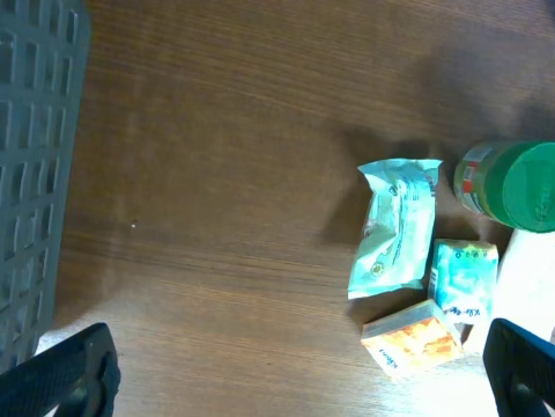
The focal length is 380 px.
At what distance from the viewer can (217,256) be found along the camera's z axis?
0.36m

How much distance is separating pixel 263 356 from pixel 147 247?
15.4cm

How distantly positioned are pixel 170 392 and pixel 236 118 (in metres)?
0.28

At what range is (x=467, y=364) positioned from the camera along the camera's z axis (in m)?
0.37

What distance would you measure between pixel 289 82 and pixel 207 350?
0.27 metres

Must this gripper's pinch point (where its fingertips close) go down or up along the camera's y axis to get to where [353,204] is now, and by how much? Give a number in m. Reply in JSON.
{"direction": "up", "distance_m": 0.038}

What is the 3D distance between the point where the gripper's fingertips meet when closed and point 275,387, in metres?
0.32

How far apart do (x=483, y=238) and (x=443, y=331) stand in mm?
100

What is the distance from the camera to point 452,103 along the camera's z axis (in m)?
0.33

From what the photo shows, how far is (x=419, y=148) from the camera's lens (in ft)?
1.09

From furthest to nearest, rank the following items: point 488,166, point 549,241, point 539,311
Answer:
1. point 539,311
2. point 549,241
3. point 488,166

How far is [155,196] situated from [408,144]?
0.23 meters

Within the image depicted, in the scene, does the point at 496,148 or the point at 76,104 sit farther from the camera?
the point at 76,104

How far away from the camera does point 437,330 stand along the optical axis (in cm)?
31.6

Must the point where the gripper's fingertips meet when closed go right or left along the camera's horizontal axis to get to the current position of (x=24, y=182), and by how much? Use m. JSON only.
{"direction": "left", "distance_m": 0.182}

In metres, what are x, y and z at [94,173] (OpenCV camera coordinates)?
(-0.162, -0.031, 0.344)

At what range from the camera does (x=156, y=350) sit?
37.4 cm

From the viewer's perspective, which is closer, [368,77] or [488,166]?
[488,166]

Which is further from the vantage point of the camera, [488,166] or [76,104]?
[76,104]

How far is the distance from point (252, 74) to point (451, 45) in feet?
0.57

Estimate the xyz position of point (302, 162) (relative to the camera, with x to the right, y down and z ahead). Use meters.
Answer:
(0.023, -0.041, 0.338)

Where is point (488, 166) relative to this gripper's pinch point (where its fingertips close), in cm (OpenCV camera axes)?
(15.5, -6.6, 17.9)

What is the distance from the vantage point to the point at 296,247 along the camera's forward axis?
352mm

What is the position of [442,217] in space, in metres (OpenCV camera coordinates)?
(0.155, 0.008, 0.343)

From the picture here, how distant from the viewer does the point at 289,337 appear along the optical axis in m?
0.37

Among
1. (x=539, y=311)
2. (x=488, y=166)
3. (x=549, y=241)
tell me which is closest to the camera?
(x=488, y=166)

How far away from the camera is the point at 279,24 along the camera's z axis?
0.32 meters
